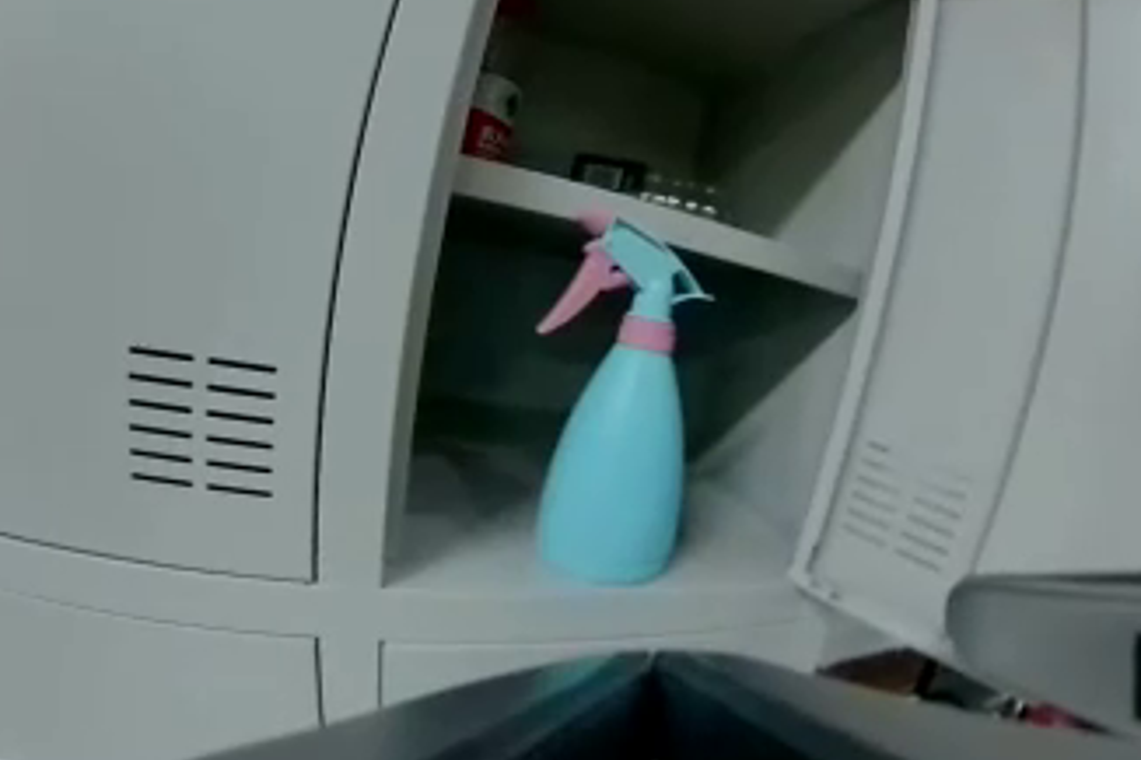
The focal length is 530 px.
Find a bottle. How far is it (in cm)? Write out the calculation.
Position in the image: (628, 425)
Edge pixels: (591, 581), (635, 227)
Size in the image = √((635 − 591)² + (581 − 227)²) = 357 px
Real size ≈ 19.4 cm
Distance = focal length × real size / size in the image = 530 × 19.4 / 357 = 28.8 cm
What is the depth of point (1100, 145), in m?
0.201
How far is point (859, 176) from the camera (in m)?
0.375
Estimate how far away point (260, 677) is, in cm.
21.3
